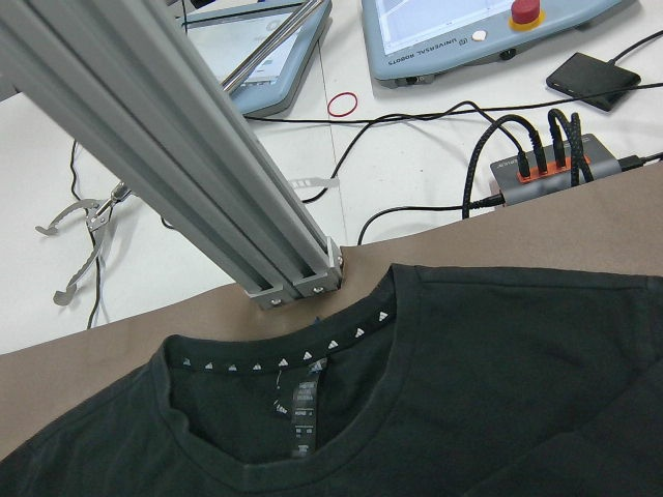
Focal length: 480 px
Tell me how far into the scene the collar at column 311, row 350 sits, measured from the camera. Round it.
About 32 centimeters.
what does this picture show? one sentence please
a dark t-shirt lies on a brown surface in front of a metal post, with cables, a usb hub and robot control tablets on a white table behind it.
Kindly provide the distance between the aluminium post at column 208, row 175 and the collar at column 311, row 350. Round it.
About 14 centimeters.
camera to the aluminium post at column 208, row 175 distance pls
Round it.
About 23 centimeters.
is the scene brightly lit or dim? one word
bright
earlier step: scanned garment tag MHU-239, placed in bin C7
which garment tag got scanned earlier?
the garment tag scanned was MHU-239.
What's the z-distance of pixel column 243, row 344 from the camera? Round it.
About 34 centimeters.
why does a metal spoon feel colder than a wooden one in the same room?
metal conducts heat away from your hand faster than wood does.
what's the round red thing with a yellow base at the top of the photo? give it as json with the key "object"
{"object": "emergency stop button"}
